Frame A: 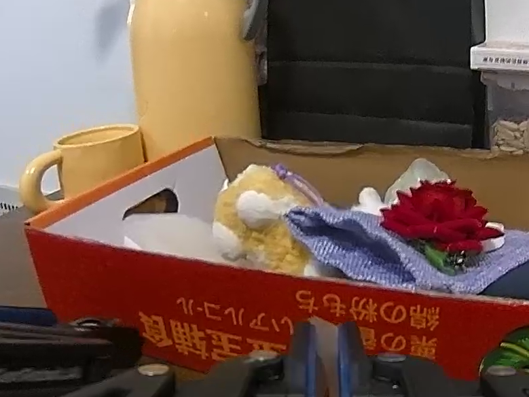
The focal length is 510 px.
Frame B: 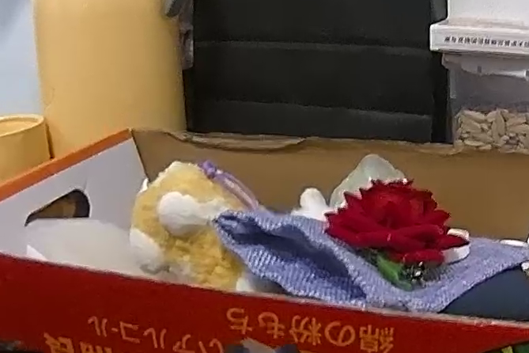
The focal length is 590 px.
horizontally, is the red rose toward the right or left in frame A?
right

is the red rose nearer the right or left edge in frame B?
right

